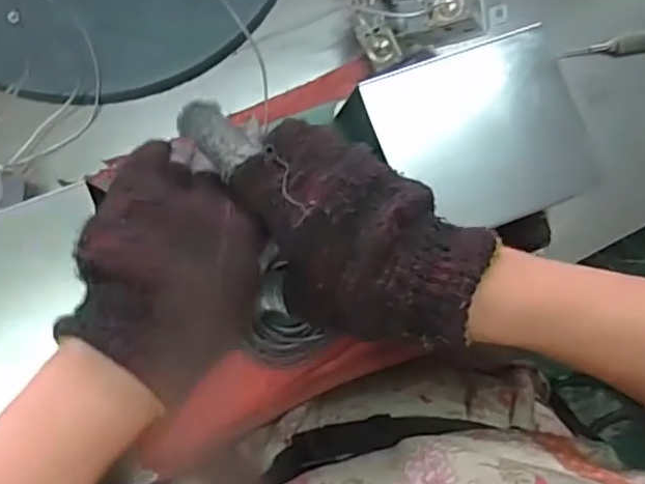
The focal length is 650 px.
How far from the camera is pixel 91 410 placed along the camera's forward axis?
0.301 meters

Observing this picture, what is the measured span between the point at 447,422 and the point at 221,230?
0.604ft

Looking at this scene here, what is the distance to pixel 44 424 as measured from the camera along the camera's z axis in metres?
0.291

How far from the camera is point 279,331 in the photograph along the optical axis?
0.440 m

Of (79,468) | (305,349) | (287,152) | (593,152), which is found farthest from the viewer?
(593,152)

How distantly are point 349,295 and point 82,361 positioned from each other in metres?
0.132

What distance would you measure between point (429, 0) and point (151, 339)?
0.926ft

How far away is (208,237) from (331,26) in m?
0.246

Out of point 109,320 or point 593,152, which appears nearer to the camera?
point 109,320

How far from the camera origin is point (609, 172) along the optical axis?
0.502m

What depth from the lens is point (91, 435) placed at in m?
0.299

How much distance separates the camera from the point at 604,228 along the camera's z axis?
0.501 m

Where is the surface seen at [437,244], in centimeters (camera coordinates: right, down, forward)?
(5.7, 0.1, 32.6)

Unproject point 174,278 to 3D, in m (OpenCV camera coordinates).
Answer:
(-0.072, 0.018, 0.314)

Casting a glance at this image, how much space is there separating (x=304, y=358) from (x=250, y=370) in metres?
0.040

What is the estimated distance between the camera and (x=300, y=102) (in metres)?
0.468

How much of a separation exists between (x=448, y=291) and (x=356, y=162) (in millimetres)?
81

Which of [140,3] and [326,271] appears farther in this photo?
[140,3]

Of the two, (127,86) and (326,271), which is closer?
(326,271)

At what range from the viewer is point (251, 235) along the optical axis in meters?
0.341

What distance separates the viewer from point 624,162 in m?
0.497

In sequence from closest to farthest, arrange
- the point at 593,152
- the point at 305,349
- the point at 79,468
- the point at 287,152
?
the point at 79,468 < the point at 287,152 < the point at 305,349 < the point at 593,152

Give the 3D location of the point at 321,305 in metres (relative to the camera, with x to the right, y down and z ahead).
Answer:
(-0.001, 0.032, 0.338)
